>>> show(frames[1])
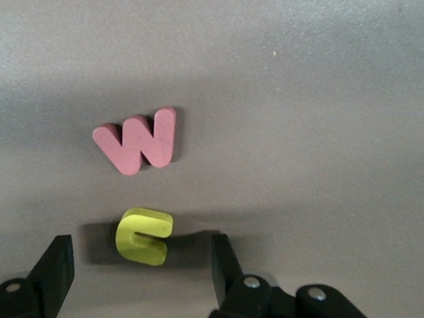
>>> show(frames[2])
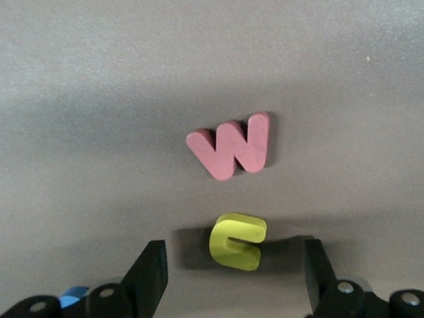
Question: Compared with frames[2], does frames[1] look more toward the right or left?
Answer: Right.

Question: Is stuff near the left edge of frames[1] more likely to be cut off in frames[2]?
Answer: No.

